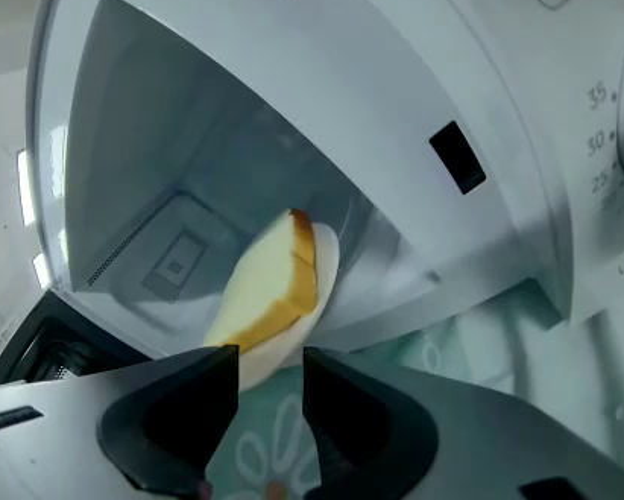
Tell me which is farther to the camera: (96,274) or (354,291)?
(96,274)

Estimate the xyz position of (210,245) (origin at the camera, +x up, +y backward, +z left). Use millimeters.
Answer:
(7, -375, 177)

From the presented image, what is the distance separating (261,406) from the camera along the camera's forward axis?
0.181m

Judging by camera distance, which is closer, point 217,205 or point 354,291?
point 354,291

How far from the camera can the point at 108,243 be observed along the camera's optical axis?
21.7 cm

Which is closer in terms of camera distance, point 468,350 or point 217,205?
point 468,350

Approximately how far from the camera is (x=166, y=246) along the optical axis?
1.021 ft

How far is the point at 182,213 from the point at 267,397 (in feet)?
1.031

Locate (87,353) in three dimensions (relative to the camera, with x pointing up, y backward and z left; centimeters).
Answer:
(-11.7, -16.5, 23.4)

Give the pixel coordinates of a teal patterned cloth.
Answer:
(263, 484)

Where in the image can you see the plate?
(325,271)

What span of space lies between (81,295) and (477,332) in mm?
340

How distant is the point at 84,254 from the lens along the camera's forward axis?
0.557 ft

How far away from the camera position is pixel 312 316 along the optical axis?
12.5cm

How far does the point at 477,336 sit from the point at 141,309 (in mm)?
322

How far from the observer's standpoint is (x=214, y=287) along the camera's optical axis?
0.325 m

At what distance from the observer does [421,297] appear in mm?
97

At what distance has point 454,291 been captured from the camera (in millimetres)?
89
